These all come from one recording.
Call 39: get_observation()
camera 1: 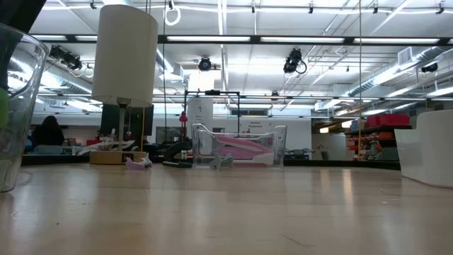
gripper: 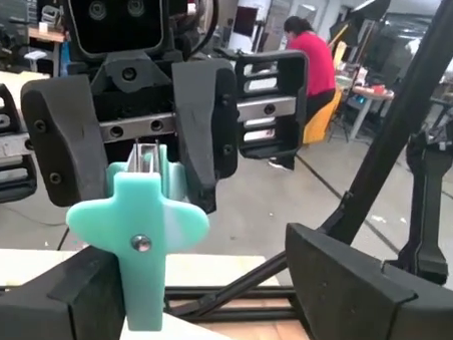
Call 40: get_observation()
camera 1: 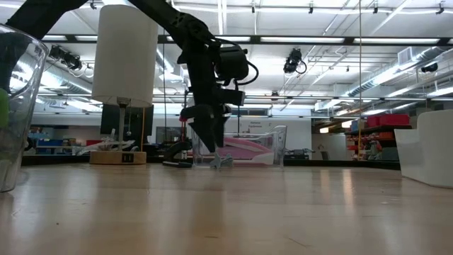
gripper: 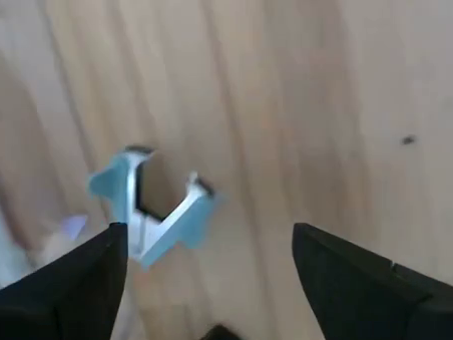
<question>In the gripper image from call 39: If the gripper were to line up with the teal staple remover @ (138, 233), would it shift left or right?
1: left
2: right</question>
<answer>1</answer>
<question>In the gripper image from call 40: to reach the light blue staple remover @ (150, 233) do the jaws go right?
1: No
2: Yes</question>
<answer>1</answer>
